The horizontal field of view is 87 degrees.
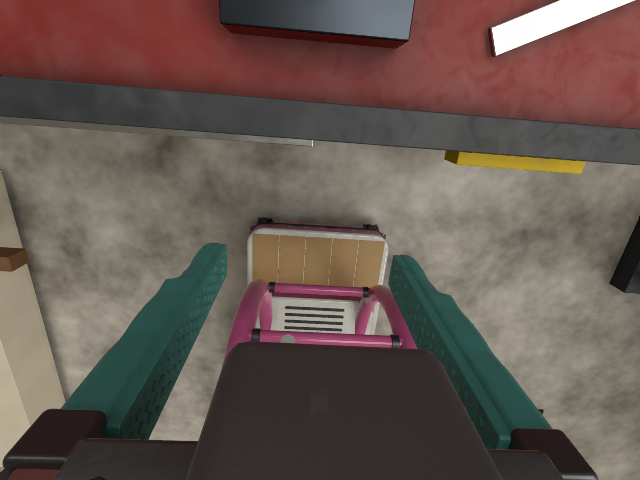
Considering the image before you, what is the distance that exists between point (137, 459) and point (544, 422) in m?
0.086

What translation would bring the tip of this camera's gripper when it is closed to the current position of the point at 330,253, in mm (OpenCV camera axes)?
(42, 35, 1018)

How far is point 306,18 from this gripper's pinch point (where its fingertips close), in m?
0.263

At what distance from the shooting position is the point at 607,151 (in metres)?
0.389

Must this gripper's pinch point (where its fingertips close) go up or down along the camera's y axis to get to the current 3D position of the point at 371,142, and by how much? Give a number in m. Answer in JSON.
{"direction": "up", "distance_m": 0.121}

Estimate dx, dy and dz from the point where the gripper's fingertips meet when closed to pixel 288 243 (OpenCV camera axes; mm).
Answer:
(-104, 0, 999)

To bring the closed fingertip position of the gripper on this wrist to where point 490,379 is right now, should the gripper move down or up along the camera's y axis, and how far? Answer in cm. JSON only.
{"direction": "down", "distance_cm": 2.5}

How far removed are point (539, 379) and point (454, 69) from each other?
184.7 centimetres

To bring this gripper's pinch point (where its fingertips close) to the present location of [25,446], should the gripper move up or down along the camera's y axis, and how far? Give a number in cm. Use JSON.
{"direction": "down", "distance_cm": 2.5}

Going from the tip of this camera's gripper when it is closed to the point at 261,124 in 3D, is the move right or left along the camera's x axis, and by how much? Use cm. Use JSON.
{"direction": "left", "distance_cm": 5.9}

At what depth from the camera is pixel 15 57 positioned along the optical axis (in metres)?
0.363

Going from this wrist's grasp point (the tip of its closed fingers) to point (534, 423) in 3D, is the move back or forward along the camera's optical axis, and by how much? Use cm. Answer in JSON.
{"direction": "back", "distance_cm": 9.0}

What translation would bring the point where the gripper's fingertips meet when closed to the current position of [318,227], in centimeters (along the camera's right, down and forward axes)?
(0.0, -5.7, 104.0)

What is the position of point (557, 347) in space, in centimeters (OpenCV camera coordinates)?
(113.7, 51.5, 161.8)

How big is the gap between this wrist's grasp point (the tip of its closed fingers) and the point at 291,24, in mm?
261

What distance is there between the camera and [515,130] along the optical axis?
0.377 meters

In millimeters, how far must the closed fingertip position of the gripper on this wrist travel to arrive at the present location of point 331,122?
245

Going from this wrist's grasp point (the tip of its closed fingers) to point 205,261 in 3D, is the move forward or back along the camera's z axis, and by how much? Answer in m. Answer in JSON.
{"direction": "back", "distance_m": 0.026}

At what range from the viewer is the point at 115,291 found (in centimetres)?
143.6

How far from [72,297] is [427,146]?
1.622 metres
